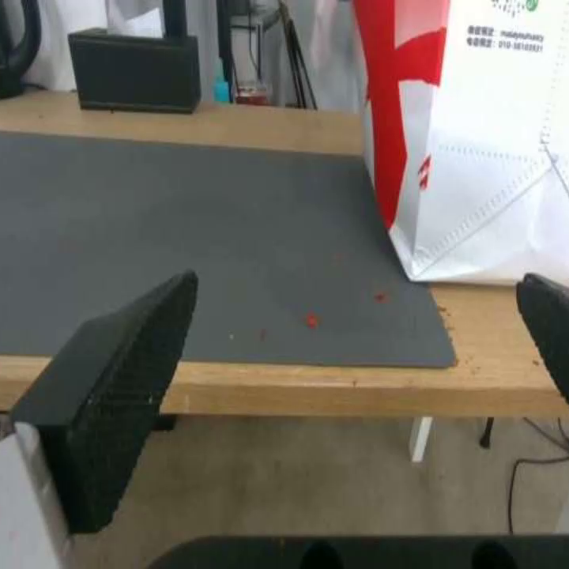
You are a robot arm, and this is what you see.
length of the black tissue box (cm): 21.5
the black tissue box-the bag closer to camera: bag
